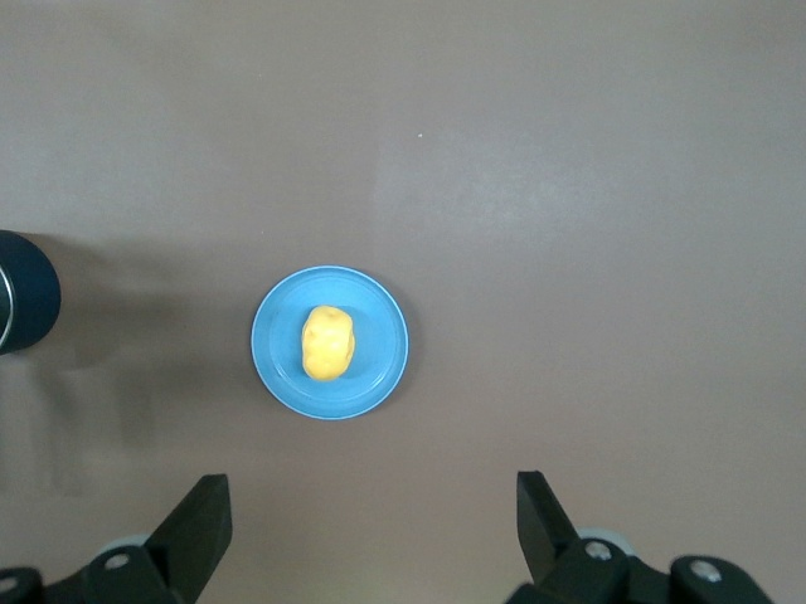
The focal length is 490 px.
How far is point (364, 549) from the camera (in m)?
0.68
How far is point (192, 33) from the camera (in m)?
0.59
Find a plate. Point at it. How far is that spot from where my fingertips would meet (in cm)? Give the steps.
Where the fingertips would meet: pixel (373, 481), depth ≈ 16.4 cm
Plate: pixel (373, 374), depth ≈ 63.5 cm
Ahead = object depth − fingertip depth = 63.5 − 16.4 = 47.1 cm
Right of the fingertips ≈ -3.2 cm
Down from the fingertips ≈ 3.2 cm
Total distance = √(ahead² + right² + down²) = √(47.1² + (-3.2)² + 3.2²) = 47.3 cm
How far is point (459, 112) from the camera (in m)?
0.60
